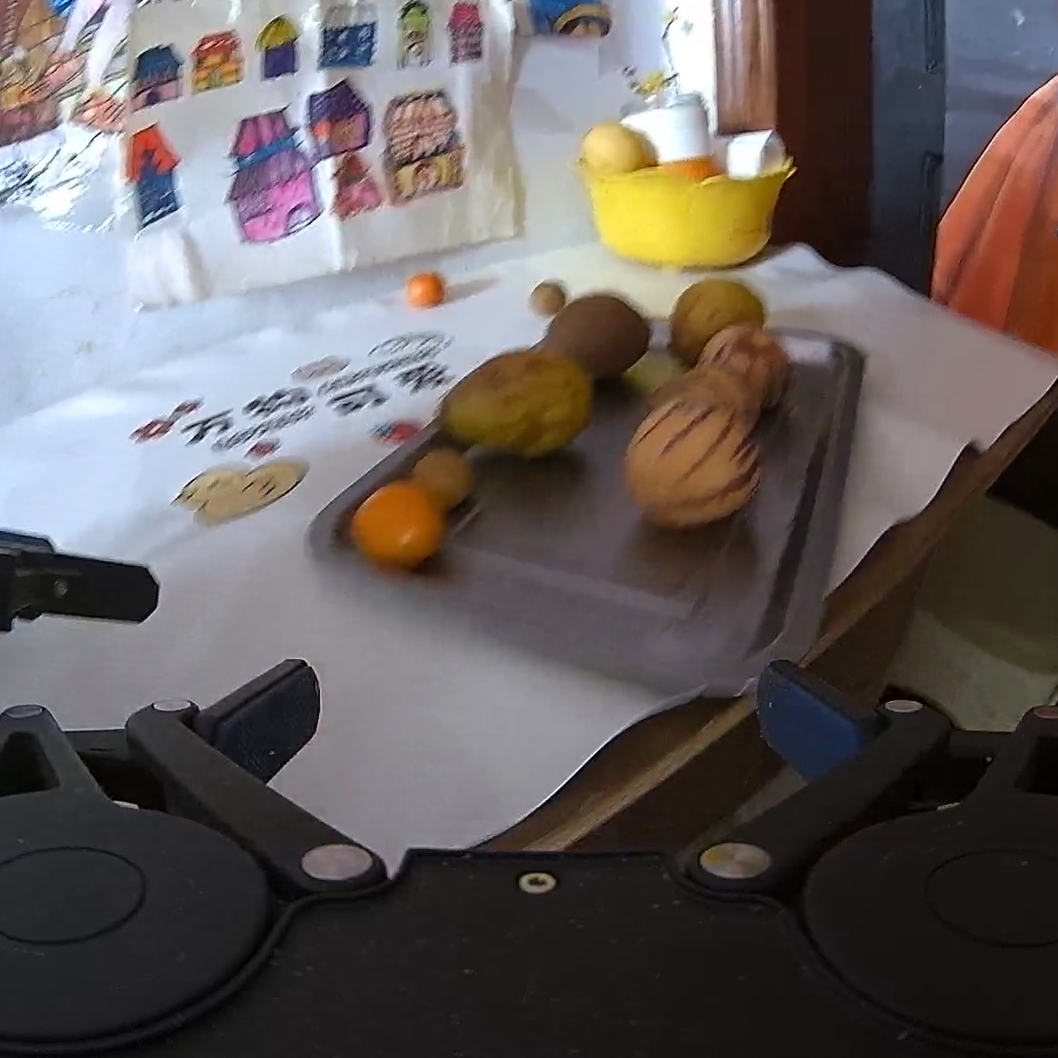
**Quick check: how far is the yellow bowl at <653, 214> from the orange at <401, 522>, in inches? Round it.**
around 16 inches

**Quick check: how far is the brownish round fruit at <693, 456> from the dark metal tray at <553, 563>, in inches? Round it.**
around 3 inches

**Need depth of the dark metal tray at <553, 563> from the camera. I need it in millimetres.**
around 266 millimetres

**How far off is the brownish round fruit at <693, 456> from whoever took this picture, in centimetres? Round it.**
around 25 centimetres

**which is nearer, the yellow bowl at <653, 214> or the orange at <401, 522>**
the orange

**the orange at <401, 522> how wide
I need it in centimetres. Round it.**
around 3 centimetres

